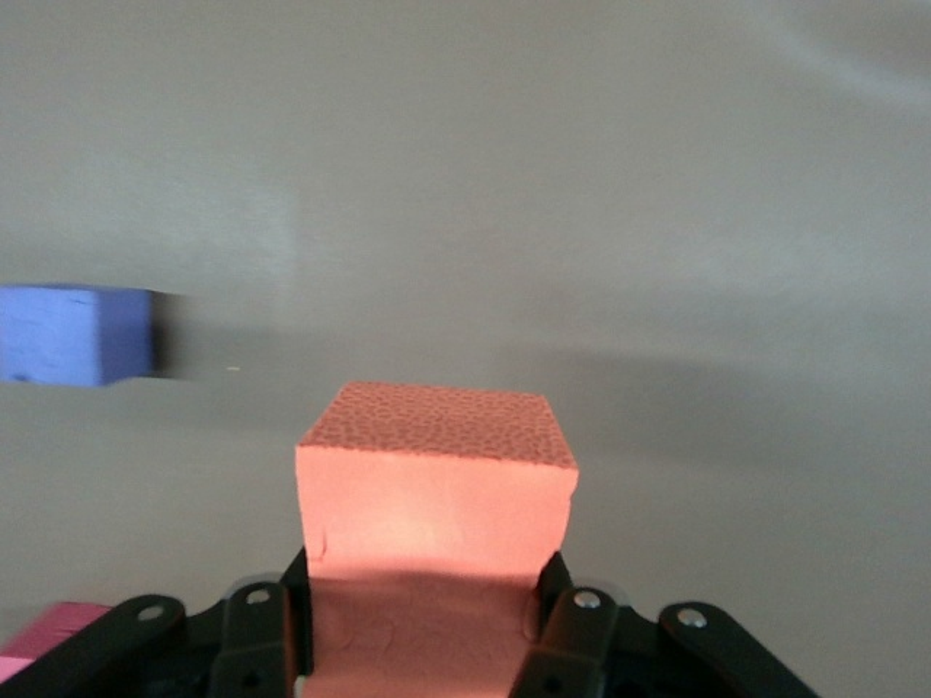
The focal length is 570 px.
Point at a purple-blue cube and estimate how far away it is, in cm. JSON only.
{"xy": [76, 333], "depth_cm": 33.5}
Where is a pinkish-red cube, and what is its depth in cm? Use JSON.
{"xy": [40, 634], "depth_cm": 39.2}
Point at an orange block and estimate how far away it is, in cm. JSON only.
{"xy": [432, 487], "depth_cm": 13.0}
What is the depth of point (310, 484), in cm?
12.6
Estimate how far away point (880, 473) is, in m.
0.414
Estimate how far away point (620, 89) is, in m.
0.370
